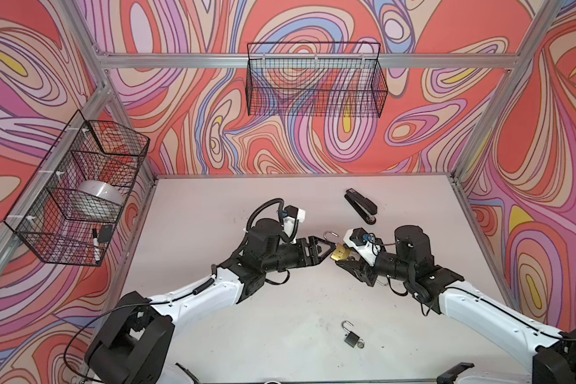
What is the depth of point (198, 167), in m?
1.251
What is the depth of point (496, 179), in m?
1.060
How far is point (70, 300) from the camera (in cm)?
81.5
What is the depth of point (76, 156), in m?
0.769
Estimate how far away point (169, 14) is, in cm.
85.2
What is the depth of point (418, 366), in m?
0.825
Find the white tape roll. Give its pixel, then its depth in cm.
(101, 200), 70.8 cm
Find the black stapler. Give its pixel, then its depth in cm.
(368, 209), 108.4 cm
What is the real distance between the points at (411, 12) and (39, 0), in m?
0.912
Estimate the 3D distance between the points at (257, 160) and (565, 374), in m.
1.027
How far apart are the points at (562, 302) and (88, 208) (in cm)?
116.1
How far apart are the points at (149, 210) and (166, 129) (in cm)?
29.2
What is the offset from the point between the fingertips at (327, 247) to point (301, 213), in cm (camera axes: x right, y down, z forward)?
-6.7, -8.7, -2.6
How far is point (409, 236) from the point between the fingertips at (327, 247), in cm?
21.5
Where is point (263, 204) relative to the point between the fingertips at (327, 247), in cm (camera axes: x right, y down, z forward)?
-14.6, -10.6, -16.9
